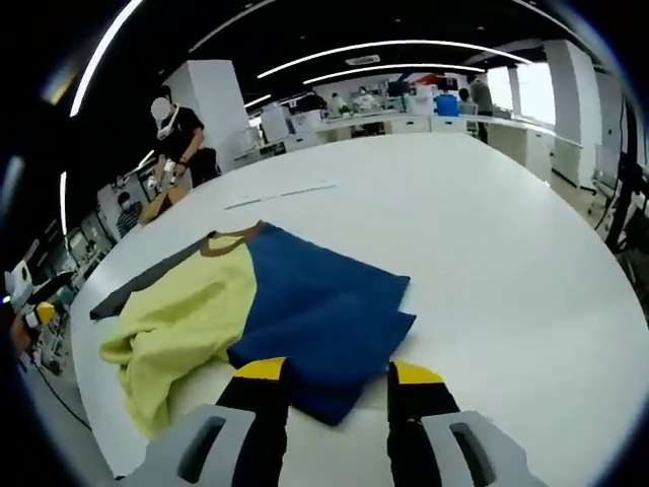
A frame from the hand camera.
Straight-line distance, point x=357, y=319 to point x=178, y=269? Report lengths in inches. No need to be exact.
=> About 13 inches
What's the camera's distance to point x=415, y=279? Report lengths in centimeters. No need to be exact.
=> About 18 centimeters
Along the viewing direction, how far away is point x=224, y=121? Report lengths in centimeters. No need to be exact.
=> About 231 centimeters
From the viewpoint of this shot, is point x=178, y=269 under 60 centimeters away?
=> Yep
